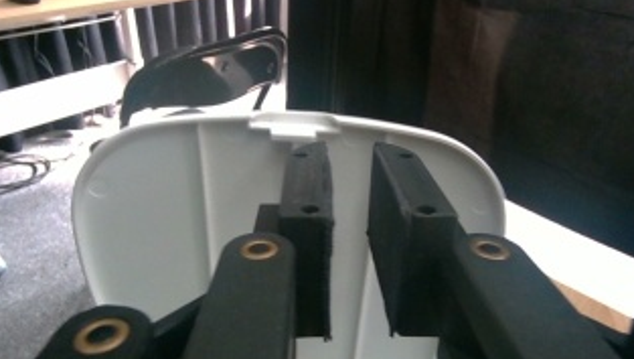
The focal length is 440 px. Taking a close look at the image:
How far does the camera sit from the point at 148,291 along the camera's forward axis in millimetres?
188

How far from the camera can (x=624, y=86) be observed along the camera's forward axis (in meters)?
1.121

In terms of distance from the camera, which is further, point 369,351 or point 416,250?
point 369,351

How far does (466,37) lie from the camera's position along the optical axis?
1330mm

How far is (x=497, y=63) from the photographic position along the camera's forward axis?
129.9cm

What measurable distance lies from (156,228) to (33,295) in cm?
135.4

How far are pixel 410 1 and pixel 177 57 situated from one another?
90.0cm

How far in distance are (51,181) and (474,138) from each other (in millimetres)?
1574

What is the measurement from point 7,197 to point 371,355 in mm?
1805

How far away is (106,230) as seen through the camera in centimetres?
17.0

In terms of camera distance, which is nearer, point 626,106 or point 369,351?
point 369,351

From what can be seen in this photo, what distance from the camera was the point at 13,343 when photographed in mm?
1124

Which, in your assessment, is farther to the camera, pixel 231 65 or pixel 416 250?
pixel 231 65

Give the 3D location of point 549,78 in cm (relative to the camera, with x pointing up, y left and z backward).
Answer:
(28.2, -64.8, -122.3)

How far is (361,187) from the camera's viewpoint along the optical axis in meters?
0.164

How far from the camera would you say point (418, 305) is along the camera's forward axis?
8.0 cm

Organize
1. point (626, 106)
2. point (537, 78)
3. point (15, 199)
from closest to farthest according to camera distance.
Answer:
1. point (626, 106)
2. point (537, 78)
3. point (15, 199)

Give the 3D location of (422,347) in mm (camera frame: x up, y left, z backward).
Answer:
(-77, -48, -205)

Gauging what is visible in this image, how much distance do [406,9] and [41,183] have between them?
1.494 metres

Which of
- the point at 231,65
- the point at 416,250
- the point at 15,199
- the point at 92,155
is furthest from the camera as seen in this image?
the point at 15,199

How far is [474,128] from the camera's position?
143.4 centimetres

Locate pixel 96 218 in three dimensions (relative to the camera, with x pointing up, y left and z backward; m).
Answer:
(-0.015, 0.085, -0.167)

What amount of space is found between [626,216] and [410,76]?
2.512 ft
